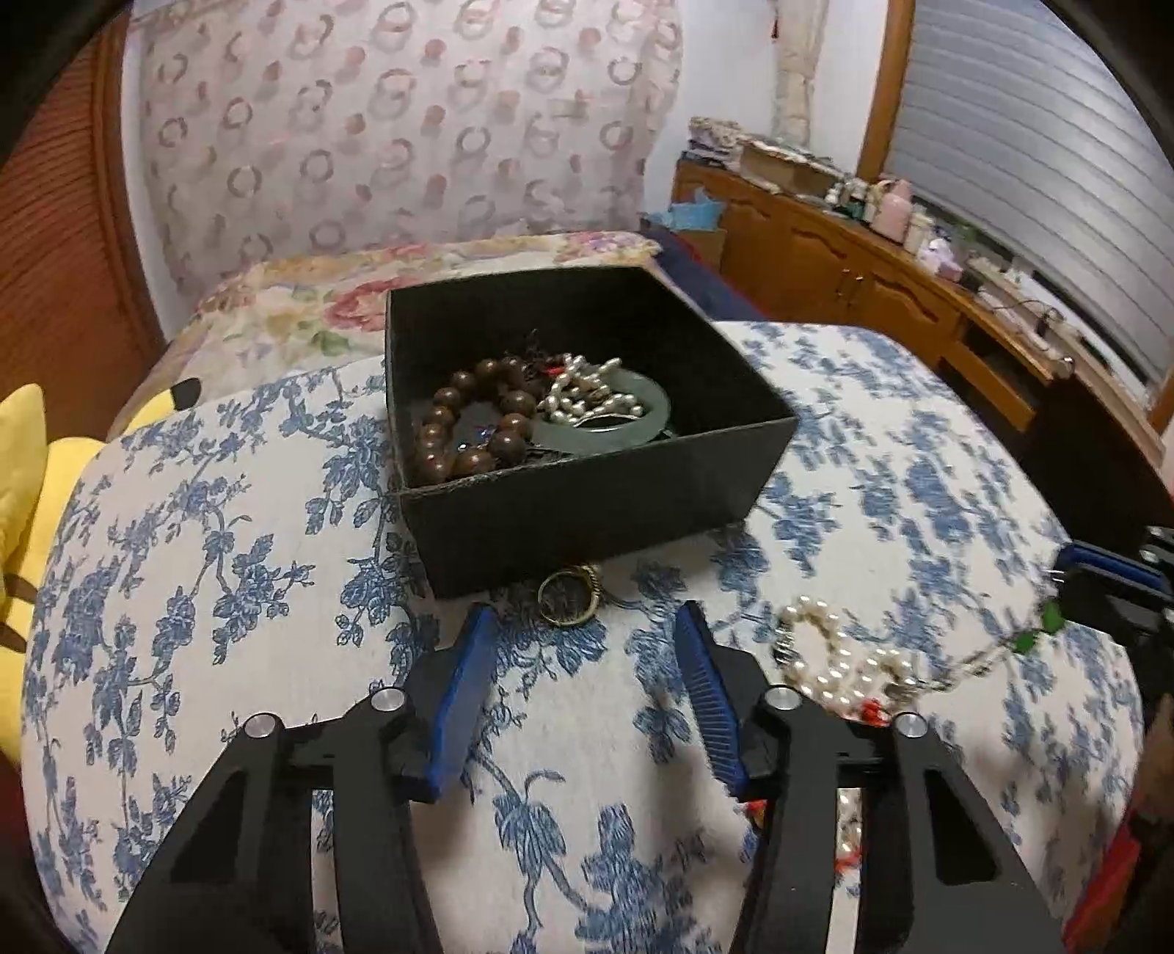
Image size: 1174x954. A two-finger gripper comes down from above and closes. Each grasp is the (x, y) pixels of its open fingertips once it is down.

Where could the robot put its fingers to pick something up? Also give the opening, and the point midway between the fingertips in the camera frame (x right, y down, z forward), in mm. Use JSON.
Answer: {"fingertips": [[365, 440], [442, 431]], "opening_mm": 30, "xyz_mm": [-67, -24, 156]}

